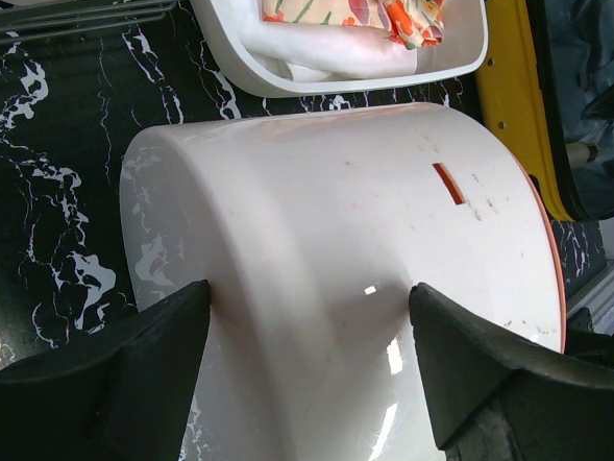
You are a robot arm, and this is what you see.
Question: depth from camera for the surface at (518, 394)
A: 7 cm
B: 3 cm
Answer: A: 7 cm

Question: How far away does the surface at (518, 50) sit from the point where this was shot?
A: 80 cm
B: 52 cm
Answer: B: 52 cm

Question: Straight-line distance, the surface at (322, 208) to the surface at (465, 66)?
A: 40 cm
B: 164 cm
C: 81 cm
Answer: A: 40 cm

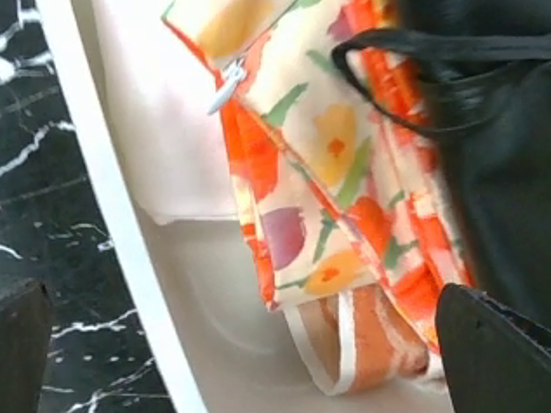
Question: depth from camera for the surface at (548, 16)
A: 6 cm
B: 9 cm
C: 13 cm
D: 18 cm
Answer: D: 18 cm

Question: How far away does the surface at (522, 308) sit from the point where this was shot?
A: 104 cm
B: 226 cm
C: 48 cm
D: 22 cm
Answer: D: 22 cm

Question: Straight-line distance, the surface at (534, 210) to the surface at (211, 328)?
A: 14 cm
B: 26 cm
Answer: A: 14 cm

